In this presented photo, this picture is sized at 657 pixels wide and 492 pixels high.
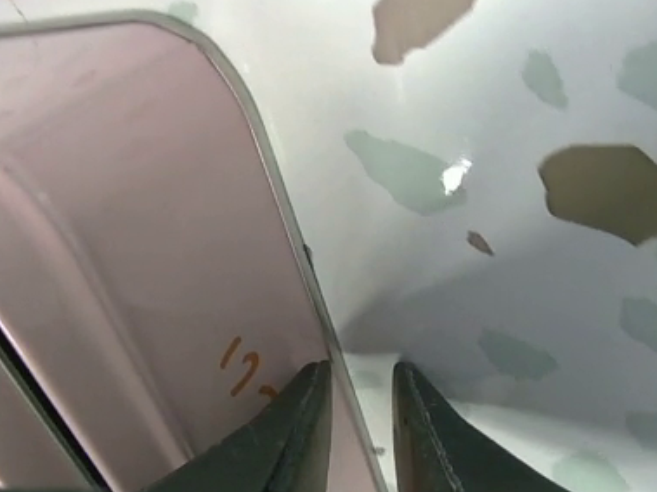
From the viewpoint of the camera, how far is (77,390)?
0.105 m

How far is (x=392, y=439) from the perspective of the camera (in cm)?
16.6

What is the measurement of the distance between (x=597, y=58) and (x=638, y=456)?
0.076 m

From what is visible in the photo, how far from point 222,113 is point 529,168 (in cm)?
5.4

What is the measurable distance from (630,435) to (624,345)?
0.88 inches

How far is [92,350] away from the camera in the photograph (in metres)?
0.105

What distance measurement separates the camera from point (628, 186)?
9.4cm

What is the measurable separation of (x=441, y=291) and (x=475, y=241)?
1.5 cm

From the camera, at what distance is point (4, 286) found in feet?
0.315

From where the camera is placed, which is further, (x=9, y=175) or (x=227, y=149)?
(x=227, y=149)

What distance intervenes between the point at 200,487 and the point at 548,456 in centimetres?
8.5

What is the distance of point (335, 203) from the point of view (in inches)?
5.10

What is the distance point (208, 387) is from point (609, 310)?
0.071 m

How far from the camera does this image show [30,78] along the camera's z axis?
11.2 centimetres

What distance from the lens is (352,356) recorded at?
155mm

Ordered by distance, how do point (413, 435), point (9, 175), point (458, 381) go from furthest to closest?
point (458, 381) → point (413, 435) → point (9, 175)

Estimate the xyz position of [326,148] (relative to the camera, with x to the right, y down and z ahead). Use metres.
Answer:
(0.000, -0.017, 0.123)

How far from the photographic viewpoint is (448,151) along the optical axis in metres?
0.108

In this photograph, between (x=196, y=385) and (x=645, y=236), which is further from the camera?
(x=196, y=385)

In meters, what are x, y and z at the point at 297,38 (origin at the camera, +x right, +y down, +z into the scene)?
(-0.005, -0.033, 0.113)

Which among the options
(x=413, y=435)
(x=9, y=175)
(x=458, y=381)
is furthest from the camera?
(x=458, y=381)

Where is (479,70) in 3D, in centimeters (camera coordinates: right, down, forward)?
(2.1, -2.5, 9.7)

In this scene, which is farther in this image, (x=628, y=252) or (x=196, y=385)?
(x=196, y=385)
